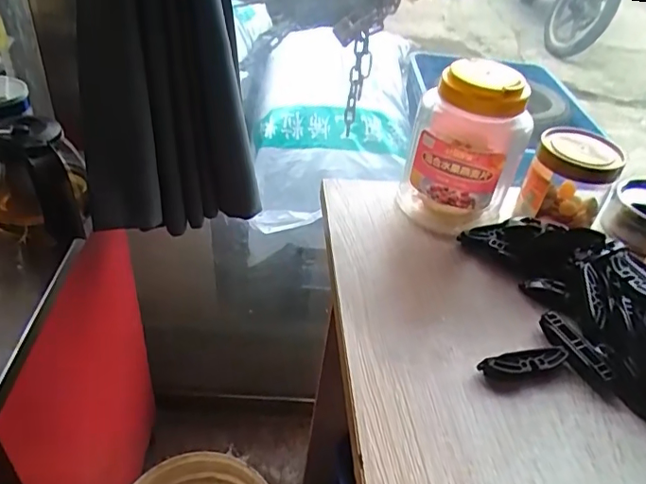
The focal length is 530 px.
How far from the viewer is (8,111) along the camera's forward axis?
1.795ft

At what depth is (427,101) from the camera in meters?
0.56

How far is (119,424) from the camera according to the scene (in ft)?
2.94

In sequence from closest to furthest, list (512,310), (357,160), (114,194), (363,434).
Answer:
(363,434) → (512,310) → (114,194) → (357,160)

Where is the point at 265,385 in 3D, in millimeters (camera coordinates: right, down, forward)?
(-153, 381, 1409)

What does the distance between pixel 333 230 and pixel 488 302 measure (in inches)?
6.95

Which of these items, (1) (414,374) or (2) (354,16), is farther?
(2) (354,16)

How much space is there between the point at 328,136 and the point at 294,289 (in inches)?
14.54

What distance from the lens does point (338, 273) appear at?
519 mm

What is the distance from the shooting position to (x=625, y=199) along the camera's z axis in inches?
24.50

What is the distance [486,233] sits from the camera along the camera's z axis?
1.868ft

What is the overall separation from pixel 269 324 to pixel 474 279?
2.848 feet

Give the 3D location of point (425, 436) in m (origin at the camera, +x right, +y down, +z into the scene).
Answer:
(0.075, 0.143, 0.391)

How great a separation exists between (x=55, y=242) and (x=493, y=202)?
1.578ft

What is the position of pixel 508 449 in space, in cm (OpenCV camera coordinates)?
(13.7, 15.3, 39.1)

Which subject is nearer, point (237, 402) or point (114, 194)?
point (114, 194)

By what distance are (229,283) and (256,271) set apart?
77mm

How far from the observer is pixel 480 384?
1.427 ft

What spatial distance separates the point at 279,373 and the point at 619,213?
98.1cm

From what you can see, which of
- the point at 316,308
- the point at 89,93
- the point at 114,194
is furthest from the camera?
the point at 316,308

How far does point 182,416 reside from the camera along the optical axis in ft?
3.80

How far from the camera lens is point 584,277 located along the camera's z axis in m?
0.50

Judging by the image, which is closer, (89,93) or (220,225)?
(89,93)
